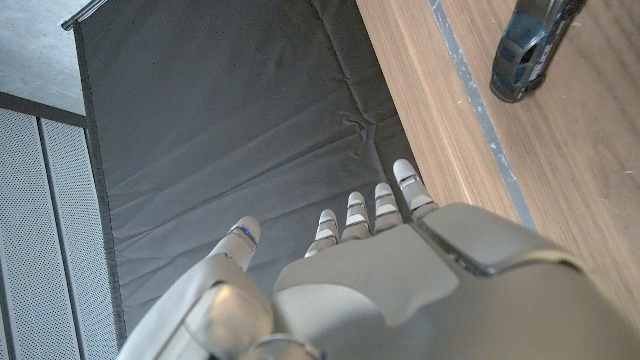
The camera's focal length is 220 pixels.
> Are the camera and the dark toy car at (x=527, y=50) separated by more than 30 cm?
No.
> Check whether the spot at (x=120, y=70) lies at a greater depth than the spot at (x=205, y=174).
Yes.
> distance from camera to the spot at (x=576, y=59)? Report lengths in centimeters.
About 13.1 cm.
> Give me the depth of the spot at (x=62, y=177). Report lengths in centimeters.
About 109.4 cm.
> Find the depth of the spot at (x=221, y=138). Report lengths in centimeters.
About 58.3 cm.
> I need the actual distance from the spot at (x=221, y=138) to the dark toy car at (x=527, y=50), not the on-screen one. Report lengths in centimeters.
About 58.4 cm.
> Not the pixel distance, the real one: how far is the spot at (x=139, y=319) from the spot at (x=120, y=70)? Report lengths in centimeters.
About 67.9 cm.
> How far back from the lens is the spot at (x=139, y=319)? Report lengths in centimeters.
About 58.3 cm.
